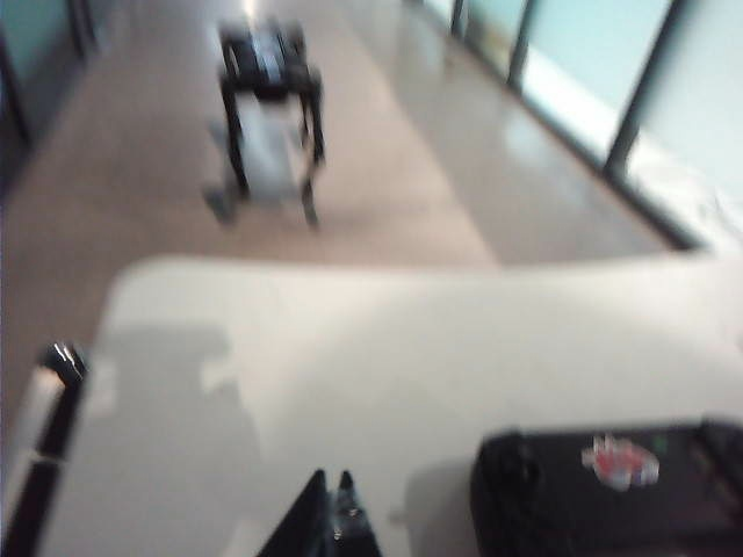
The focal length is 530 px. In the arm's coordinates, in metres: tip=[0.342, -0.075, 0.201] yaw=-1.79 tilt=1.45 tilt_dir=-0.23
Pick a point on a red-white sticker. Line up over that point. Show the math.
Red-white sticker: at (622, 464)
Spot straight below the gripper: below the picture
Gap right in the picture ≈ 0.183 m
Gap up in the picture ≈ 0.161 m
Picture right, in the arm's axes = (cos(yaw), sin(yaw)) = (cos(-1.79), sin(-1.79)) = (-0.217, -0.976)
Picture up, in the arm's axes = (-sin(yaw), cos(yaw)) = (0.976, -0.217)
Move = gap right × picture right + gap up × picture up = 0.183 × (-0.217, -0.976) + 0.161 × (0.976, -0.217) = (0.117, -0.214) m
New position = tip + move = (0.342, -0.075) + (0.117, -0.214) = (0.459, -0.289) m
Distance to move = √(0.117² + (-0.214)²) = 0.244 m
Lined up before the move (within 0.02 m)? 0.244 ≥ 0.02, so no
